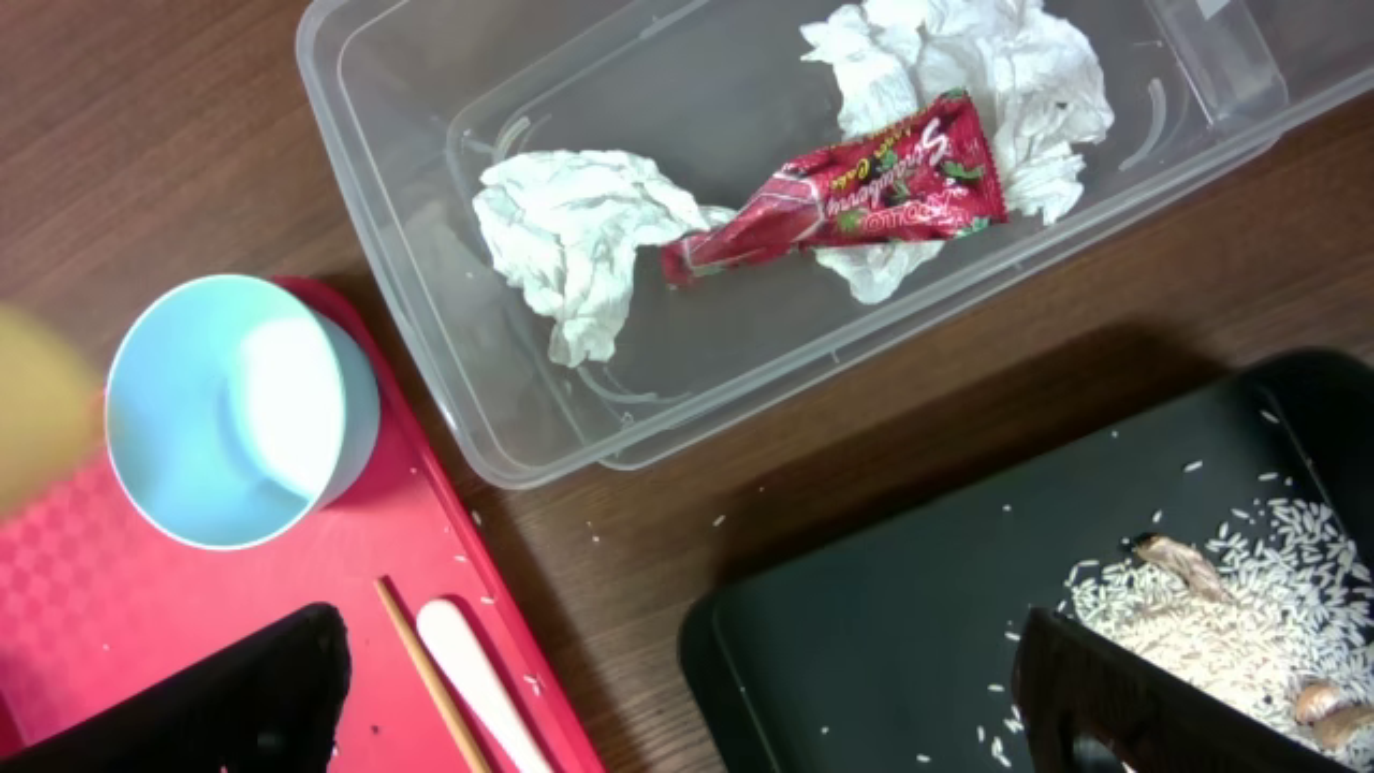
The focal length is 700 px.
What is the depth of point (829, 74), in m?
0.307
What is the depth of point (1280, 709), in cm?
27.0
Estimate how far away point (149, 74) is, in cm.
36.5
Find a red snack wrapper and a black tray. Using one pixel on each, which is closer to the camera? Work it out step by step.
Red snack wrapper: at (898, 185), depth ≈ 27.0 cm
Black tray: at (846, 651), depth ≈ 29.9 cm
Compare the depths: 27.0 < 29.9
Closer: red snack wrapper
